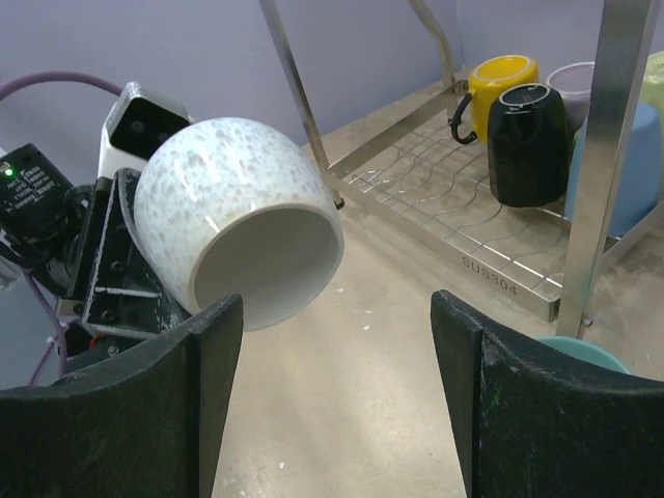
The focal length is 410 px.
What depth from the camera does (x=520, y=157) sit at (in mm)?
414

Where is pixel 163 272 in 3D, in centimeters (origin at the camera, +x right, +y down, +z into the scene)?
(-7.7, 0.8, 17.9)

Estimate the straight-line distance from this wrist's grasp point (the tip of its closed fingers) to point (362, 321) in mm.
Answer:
328

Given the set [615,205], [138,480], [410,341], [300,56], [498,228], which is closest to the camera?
[138,480]

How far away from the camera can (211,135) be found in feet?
0.588

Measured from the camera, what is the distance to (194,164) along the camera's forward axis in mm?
170

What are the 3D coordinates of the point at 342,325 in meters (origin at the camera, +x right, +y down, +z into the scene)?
(0.005, 0.082, 0.476)

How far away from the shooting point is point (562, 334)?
1.141ft

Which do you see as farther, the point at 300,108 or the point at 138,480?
the point at 300,108

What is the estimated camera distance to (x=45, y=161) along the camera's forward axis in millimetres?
288

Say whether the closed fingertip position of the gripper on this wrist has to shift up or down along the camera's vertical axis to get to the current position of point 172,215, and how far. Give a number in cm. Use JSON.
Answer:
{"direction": "up", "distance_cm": 3.2}

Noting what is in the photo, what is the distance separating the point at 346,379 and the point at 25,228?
1.004 feet

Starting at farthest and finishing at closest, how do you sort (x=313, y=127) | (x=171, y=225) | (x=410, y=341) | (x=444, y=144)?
(x=444, y=144) > (x=313, y=127) > (x=410, y=341) > (x=171, y=225)

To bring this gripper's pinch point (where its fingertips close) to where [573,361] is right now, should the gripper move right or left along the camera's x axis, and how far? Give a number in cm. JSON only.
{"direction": "right", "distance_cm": 4.9}

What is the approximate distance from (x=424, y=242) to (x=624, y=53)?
0.289 m

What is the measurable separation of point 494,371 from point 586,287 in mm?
254

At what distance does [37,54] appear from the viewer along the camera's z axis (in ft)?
2.032

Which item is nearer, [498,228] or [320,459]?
[320,459]

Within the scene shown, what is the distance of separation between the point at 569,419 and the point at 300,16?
2.646 feet

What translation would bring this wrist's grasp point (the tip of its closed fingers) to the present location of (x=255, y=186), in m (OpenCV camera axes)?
(-0.032, -0.043, 0.015)

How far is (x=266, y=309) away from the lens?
216 mm

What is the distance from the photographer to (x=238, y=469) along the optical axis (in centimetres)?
39.3

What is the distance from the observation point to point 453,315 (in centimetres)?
12.0

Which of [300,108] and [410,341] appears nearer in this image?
[410,341]

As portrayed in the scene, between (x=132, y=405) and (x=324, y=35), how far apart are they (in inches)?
31.86

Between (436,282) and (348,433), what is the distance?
0.196 metres

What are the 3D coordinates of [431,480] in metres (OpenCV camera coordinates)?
(0.076, 0.187, 0.334)
